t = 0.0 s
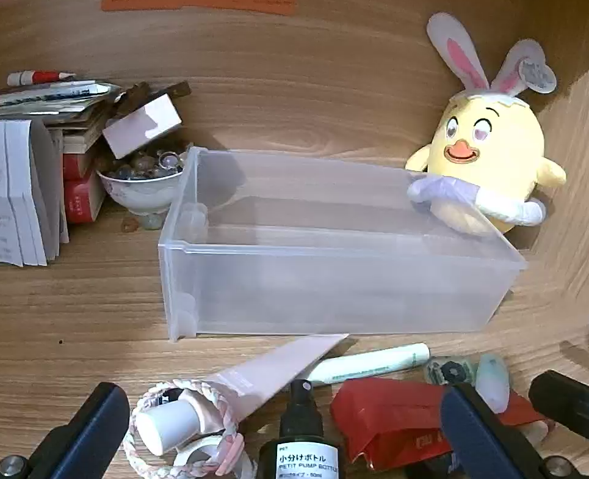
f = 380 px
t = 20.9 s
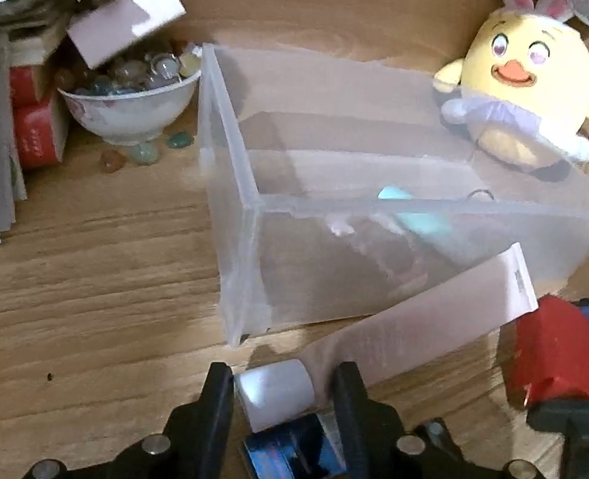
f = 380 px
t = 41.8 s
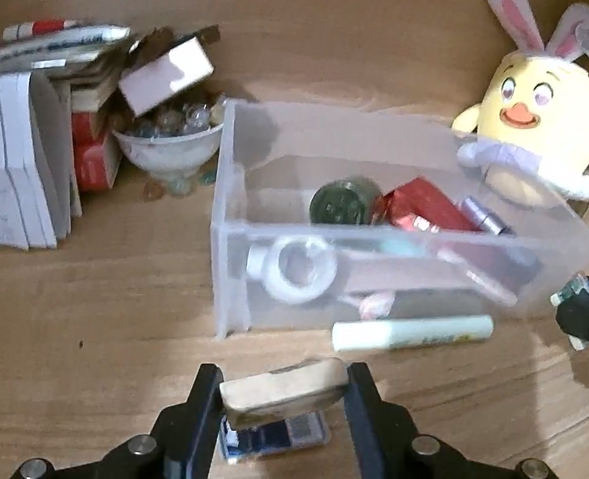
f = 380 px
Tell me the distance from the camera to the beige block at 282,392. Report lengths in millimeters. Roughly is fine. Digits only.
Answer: 103
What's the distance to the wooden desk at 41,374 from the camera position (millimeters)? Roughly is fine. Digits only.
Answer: 162
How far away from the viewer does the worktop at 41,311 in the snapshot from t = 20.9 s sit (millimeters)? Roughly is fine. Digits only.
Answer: 145
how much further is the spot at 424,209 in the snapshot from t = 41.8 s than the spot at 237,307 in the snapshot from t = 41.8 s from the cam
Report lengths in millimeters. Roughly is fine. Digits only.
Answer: 91
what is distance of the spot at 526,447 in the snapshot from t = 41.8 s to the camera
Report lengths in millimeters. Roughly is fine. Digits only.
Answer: 159
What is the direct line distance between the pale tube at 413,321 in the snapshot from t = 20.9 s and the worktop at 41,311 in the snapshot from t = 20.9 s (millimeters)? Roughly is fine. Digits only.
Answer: 165
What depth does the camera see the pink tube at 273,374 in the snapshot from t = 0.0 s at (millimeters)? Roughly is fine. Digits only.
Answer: 194
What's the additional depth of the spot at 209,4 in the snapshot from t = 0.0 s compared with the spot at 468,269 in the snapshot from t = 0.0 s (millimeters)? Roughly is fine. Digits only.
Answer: 100
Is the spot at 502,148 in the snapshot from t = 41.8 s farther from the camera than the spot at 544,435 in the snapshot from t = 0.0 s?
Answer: Yes
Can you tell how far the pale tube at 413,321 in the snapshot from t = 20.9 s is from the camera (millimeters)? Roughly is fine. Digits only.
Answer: 137
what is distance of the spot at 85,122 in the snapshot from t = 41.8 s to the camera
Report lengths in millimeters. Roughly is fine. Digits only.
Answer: 239
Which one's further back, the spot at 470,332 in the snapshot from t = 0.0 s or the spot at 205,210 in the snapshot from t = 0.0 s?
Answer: spot at 205,210 in the snapshot from t = 0.0 s
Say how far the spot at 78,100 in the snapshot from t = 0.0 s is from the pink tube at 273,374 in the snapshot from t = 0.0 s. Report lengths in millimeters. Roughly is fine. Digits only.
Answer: 257
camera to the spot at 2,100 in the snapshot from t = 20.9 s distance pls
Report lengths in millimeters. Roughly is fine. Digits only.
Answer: 149
